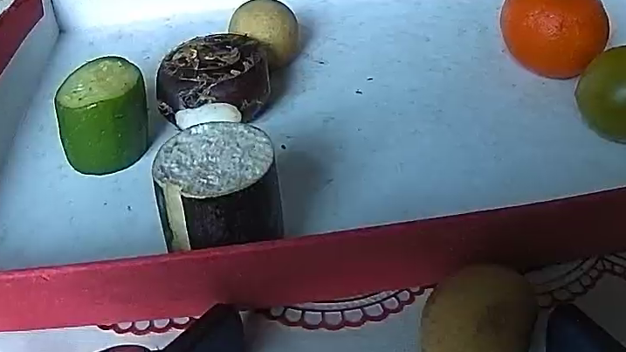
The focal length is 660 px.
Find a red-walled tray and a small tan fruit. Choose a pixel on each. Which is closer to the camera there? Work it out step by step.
Red-walled tray: at (368, 269), depth ≈ 16.1 cm
Small tan fruit: at (265, 31), depth ≈ 24.5 cm
Compare the depths: 16.1 < 24.5
Closer: red-walled tray
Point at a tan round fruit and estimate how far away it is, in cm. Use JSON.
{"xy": [478, 323], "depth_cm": 14.2}
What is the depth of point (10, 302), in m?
0.14
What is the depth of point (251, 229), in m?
0.16
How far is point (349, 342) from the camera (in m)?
0.16
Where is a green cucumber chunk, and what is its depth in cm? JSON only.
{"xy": [102, 113], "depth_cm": 19.5}
